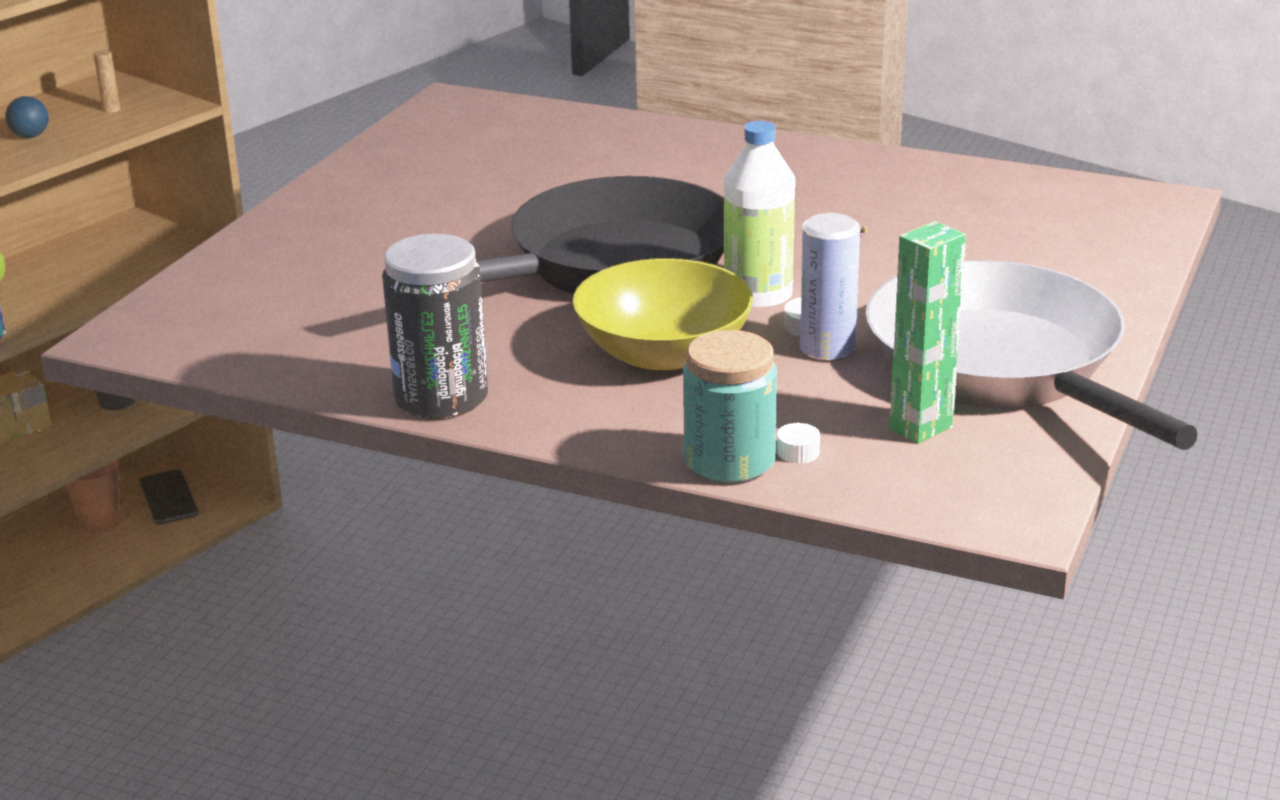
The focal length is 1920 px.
How far away does the surface at (486, 268) sit from the point where this was shot? Tell me briefly. Answer: That's 1.90 m.
what is distance of the pan at (1034, 341) to the camera
Tell me briefly. Answer: It's roughly 1.85 m from the lens.
Which is further into the scene, the surface at (765, 597) or the cap at (798, 443)? Tell me briefly. Answer: The surface at (765, 597) is more distant.
If I'm looking through this camera, how far away is the can at (829, 286)? Tell me briefly. Answer: Approximately 1.79 m.
What depth would a depth sensor at the camera report for the jar at (729, 406)? Tell me briefly. Answer: 1.60 m or so.
